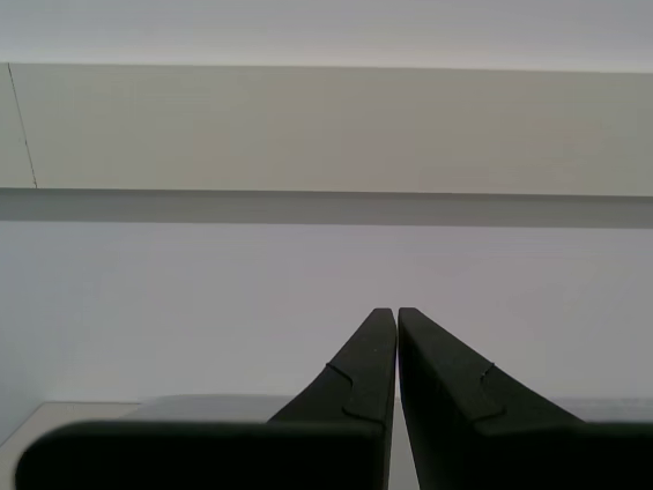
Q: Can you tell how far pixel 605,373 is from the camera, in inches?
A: About 22.4 in.
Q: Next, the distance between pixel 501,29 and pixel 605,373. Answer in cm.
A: About 44.7 cm.
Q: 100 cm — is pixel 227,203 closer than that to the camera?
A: Yes.
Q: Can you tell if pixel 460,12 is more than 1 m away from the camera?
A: No.
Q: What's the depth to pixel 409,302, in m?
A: About 0.548 m.
